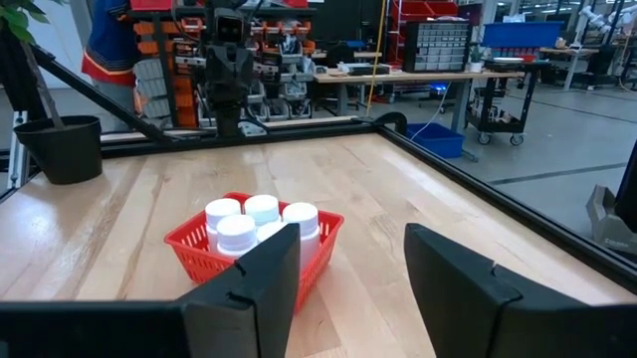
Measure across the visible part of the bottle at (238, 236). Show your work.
Real size ≈ 3.5 cm
Edge pixels: (217, 236), (256, 236)
Size in the image = 256 − 217 = 39 px
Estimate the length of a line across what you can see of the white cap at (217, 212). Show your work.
Real size ≈ 3.7 cm
Edge pixels: (206, 220), (236, 200)
Size in the image = √((236 − 206)² + (220 − 200)²) = 36 px
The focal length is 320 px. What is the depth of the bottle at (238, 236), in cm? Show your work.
Depth = focal length × real size ÷ size in the image = 320 × 3.5 ÷ 39 = 28.7 cm
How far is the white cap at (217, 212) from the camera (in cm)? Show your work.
Depth = focal length × real size ÷ size in the image = 320 × 3.7 ÷ 36 = 32.9 cm
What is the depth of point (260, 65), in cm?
58.0
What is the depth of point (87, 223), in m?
0.437
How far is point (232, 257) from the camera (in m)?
0.290
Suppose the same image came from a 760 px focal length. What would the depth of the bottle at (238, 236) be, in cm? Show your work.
Depth = focal length × real size ÷ size in the image = 760 × 3.5 ÷ 39 = 68.2 cm
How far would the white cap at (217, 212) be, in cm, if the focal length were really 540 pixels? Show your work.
Depth = focal length × real size ÷ size in the image = 540 × 3.7 ÷ 36 = 55.5 cm
